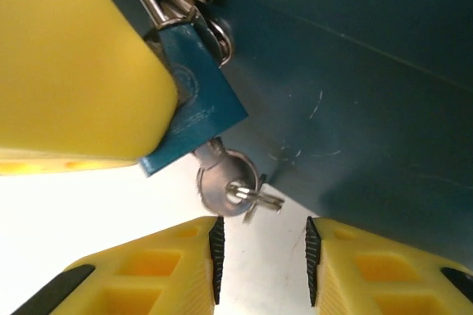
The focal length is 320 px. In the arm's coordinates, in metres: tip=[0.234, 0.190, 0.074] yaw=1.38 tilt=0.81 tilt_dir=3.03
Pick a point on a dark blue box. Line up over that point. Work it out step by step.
Dark blue box: pixel (385, 61)
Going straight down, the gripper lands at: (275, 232)
Gap right in the image ≈ 0.026 m
Gap up in the image ≈ 0.029 m
Image right, in the arm's axes = (cos(yaw), sin(yaw)) = (cos(1.38), sin(1.38)) = (0.190, 0.982)
Image up, in the arm's axes = (-sin(yaw), cos(yaw)) = (-0.982, 0.190)
Move = gap right * image right + gap up * image up = 0.026 * (0.190, 0.982) + 0.029 * (-0.982, 0.190) = (-0.024, 0.031) m
Target = tip + move = (0.234, 0.190) + (-0.024, 0.031) = (0.210, 0.221) m
Length of the move = sqrt((-0.024)^2 + 0.031^2) = 0.039 m
Lined up before the move (within 0.02 m)? 0.039 >= 0.02, so no
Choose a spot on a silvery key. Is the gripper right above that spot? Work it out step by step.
Silvery key: pixel (225, 182)
Going straight down, the gripper lands at: (275, 232)
Gap right in the image ≈ -0.009 m
Gap up in the image ≈ 0.013 m
Image right, in the arm's axes = (cos(yaw), sin(yaw)) = (cos(1.38), sin(1.38)) = (0.190, 0.982)
Image up, in the arm's axes = (-sin(yaw), cos(yaw)) = (-0.982, 0.190)
Move = gap right * image right + gap up * image up = -0.009 * (0.190, 0.982) + 0.013 * (-0.982, 0.190) = (-0.014, -0.006) m
Target = tip + move = (0.234, 0.190) + (-0.014, -0.006) = (0.220, 0.184) m
Length of the move = sqrt((-0.014)^2 + (-0.006)^2) = 0.015 m
Lined up (within 0.02 m)? 0.015 < 0.02, so yes
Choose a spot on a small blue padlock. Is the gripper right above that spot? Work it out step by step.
Small blue padlock: pixel (195, 98)
Going straight down, the gripper lands at: (275, 232)
Gap right in the image ≈ -0.011 m
Gap up in the image ≈ 0.026 m
Image right, in the arm's axes = (cos(yaw), sin(yaw)) = (cos(1.38), sin(1.38)) = (0.190, 0.982)
Image up, in the arm's axes = (-sin(yaw), cos(yaw)) = (-0.982, 0.190)
Move = gap right * image right + gap up * image up = -0.011 * (0.190, 0.982) + 0.026 * (-0.982, 0.190) = (-0.028, -0.006) m
Target = tip + move = (0.234, 0.190) + (-0.028, -0.006) = (0.206, 0.184) m
Length of the move = sqrt((-0.028)^2 + (-0.006)^2) = 0.029 m
Lined up (within 0.02 m)? 0.029 >= 0.02, so no
